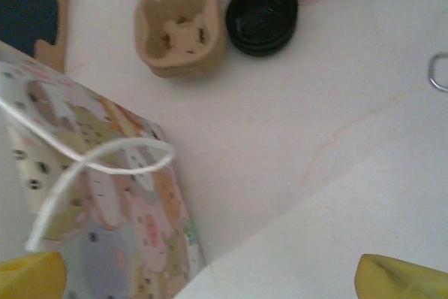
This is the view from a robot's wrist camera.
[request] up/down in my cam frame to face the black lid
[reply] up
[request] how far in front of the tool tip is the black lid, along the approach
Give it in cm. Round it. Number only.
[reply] 36
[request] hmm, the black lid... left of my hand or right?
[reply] right
